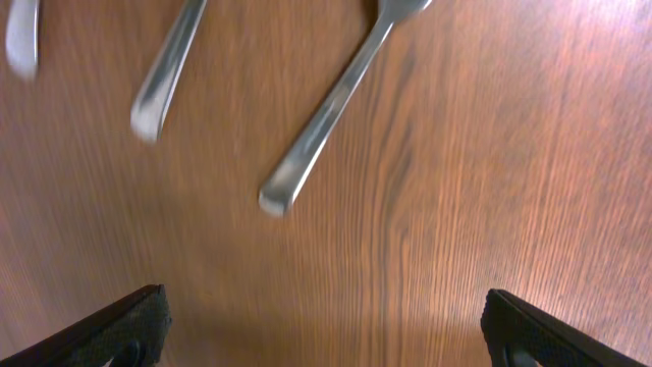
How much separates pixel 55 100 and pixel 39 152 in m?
0.038

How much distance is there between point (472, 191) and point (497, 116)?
0.136ft

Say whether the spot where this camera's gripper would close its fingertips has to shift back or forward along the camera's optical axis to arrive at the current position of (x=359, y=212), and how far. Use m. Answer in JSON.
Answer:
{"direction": "forward", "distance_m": 0.100}

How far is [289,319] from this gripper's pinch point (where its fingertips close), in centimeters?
14.5

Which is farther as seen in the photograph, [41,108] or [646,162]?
[41,108]

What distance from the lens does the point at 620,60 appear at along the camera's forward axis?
15.5 centimetres

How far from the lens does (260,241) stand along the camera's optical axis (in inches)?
8.22

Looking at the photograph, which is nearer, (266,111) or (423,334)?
(266,111)

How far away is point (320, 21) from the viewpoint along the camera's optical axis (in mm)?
166

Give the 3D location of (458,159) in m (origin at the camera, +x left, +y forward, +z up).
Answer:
(-0.073, 0.178, 0.012)

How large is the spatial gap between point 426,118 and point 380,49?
0.043m

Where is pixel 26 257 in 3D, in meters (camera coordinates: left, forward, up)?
(0.215, 0.238, -0.055)

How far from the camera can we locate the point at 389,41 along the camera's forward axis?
0.541 feet

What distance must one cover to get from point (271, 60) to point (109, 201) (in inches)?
5.57

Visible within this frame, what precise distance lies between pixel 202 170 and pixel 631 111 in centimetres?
22.9

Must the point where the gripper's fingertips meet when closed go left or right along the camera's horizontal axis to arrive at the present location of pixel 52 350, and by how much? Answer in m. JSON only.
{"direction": "left", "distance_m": 0.049}

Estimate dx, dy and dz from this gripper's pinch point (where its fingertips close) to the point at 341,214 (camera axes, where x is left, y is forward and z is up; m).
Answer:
(-0.011, 0.102, 0.016)

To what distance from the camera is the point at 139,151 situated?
0.200 m

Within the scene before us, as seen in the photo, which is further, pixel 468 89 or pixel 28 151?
pixel 28 151

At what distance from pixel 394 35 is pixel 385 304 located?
6.26 inches

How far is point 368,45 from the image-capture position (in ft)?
0.546

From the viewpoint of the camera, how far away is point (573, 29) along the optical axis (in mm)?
154

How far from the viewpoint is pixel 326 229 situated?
0.201m

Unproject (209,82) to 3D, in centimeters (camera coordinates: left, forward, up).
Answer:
(6.3, 18.2, 5.5)

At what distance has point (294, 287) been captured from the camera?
21.6cm
